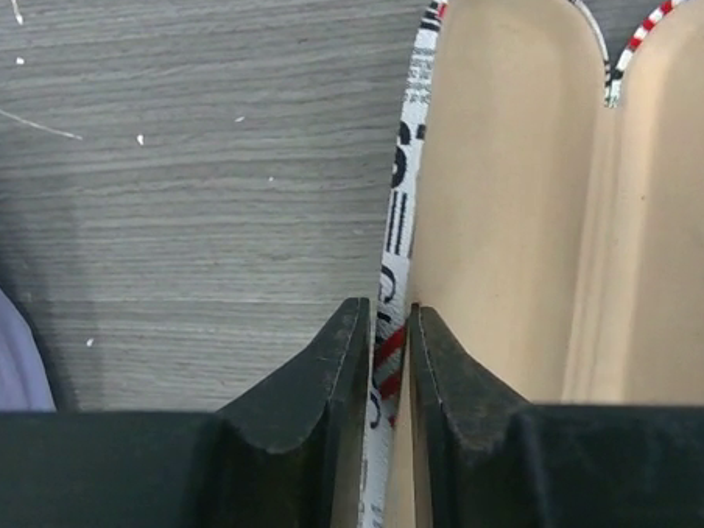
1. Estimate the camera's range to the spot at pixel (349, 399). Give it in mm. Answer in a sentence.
The z-distance from the camera to the spot at pixel (349, 399) is 99 mm.
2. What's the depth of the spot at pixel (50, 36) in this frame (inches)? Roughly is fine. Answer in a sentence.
The camera sees the spot at pixel (50, 36) at a depth of 8 in.
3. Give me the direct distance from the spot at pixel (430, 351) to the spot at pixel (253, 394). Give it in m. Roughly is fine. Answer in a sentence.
The distance separating the spot at pixel (430, 351) and the spot at pixel (253, 394) is roughly 0.03 m.
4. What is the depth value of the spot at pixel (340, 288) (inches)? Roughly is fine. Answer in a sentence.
In this image, the depth of the spot at pixel (340, 288) is roughly 8 in.
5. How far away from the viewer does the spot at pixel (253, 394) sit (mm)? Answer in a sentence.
The spot at pixel (253, 394) has a depth from the camera of 92 mm.
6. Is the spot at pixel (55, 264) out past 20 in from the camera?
No.
